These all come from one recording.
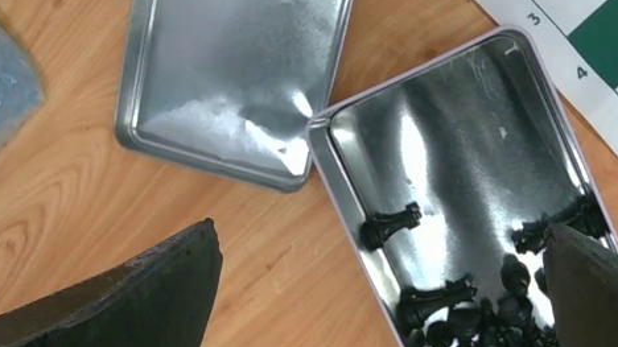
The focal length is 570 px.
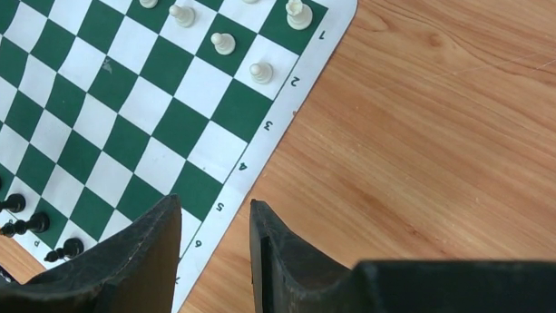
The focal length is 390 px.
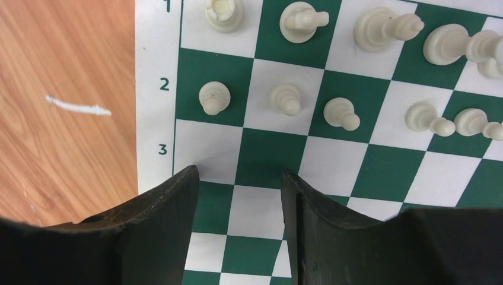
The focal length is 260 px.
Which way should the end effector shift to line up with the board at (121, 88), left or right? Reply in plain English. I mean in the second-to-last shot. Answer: For alignment with the board at (121, 88), the direction of travel is left.
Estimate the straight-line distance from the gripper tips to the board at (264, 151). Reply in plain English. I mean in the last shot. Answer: The separation between the fingertips and the board at (264, 151) measures 1.9 cm.
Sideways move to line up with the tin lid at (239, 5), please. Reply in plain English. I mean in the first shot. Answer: In the left-right direction, the tin lid at (239, 5) is displaced from the claw by 8.1 cm left.
